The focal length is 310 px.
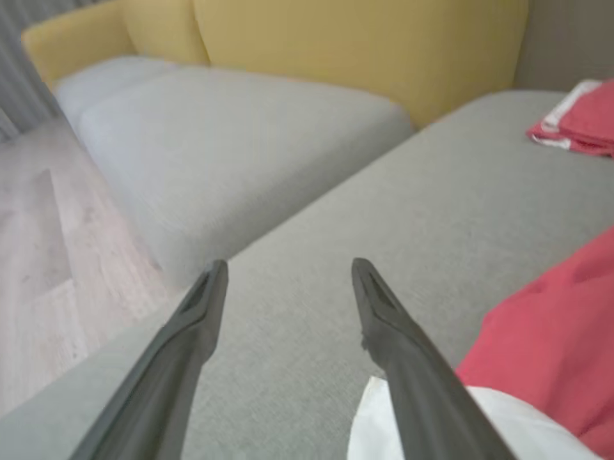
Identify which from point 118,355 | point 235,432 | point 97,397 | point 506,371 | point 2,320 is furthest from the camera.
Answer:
point 2,320

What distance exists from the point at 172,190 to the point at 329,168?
0.273 m

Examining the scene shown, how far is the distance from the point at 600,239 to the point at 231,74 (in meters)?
1.044

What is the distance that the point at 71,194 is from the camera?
4.544 feet

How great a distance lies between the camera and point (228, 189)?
0.493m

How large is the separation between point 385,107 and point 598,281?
54.2 cm

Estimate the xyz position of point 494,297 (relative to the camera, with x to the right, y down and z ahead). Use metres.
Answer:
(0.138, 0.050, 0.234)

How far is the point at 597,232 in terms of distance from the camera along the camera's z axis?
266 millimetres

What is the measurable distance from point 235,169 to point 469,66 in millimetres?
503

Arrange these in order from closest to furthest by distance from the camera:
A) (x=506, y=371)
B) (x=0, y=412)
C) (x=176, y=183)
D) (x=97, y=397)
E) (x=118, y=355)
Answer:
(x=506, y=371)
(x=97, y=397)
(x=118, y=355)
(x=176, y=183)
(x=0, y=412)

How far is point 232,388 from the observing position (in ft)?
0.707

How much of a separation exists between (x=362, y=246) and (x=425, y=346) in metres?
0.231

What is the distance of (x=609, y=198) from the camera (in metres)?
0.295

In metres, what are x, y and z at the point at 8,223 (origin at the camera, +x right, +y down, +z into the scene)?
(-1.347, -0.031, 1.288)

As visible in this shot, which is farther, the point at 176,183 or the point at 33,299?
the point at 33,299

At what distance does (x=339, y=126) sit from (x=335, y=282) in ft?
1.309

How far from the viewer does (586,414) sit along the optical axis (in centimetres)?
14.7

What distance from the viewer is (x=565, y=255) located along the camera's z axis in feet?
0.829

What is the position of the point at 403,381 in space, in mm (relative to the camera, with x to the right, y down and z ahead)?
(23, 36, 73)

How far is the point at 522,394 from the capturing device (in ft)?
0.502

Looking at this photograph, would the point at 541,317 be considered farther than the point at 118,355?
No

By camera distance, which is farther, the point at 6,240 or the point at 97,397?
the point at 6,240

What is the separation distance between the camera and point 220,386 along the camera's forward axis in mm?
218
